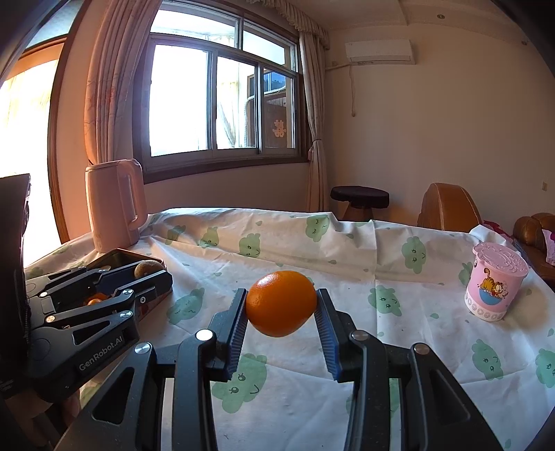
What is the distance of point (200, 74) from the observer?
1.154 metres

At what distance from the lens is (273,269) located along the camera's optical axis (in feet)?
1.093

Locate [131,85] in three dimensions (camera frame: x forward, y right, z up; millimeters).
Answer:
(719, -818, 848)

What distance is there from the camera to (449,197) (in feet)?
3.109

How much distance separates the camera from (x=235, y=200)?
1622 mm

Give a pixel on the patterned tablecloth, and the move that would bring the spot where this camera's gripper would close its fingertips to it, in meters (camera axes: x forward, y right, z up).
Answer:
[347, 264], offset (0.191, 0.104, -0.003)

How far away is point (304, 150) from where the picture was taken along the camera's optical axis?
2214 millimetres

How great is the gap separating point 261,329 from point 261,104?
6.513 feet

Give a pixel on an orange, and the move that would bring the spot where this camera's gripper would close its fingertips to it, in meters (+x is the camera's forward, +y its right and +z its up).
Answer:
(282, 303), offset (-0.030, 0.000, 0.006)

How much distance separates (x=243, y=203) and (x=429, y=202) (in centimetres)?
147.6

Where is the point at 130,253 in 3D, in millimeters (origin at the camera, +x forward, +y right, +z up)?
(297, -253, -24)

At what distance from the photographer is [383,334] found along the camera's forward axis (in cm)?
19.3

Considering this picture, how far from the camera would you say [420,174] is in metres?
1.827

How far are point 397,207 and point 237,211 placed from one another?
7.209 ft

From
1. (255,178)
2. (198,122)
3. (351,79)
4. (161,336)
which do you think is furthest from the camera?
(351,79)

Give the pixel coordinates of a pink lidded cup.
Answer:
[494,283]

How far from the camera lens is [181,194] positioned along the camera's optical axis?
125.3 centimetres

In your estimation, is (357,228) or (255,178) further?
(255,178)

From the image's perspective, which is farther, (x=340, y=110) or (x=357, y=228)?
(x=340, y=110)

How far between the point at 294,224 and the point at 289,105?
7.091 feet
